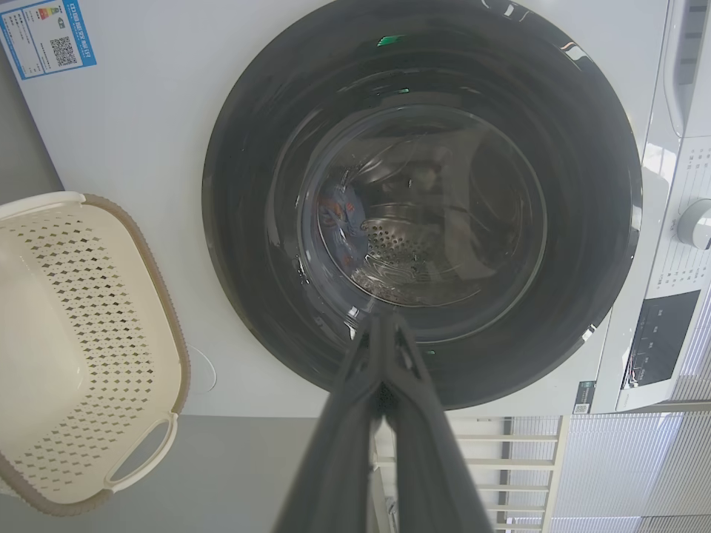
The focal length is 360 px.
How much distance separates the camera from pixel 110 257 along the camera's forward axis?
18.30 inches

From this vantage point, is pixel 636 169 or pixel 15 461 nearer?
pixel 636 169

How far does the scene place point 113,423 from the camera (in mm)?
465

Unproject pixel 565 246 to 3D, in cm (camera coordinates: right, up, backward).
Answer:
(23.6, 2.2, -38.5)

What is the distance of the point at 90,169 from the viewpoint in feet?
1.539

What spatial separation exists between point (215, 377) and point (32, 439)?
8.70 inches

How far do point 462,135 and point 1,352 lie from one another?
0.576 meters

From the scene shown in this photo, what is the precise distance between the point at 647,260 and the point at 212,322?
0.581 meters

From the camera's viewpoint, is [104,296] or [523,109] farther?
[104,296]

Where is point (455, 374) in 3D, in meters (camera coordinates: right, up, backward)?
(0.134, -0.145, -0.468)

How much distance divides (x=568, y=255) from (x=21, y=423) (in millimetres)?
660

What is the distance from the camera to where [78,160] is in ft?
1.534

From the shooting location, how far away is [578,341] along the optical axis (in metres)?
0.401

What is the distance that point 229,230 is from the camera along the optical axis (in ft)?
1.417

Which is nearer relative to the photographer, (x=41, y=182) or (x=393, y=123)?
(x=393, y=123)

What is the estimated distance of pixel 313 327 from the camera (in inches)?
18.95

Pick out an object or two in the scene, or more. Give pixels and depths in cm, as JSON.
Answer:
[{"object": "dial", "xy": [703, 222], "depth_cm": 35.9}]

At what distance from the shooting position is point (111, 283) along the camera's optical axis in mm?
481
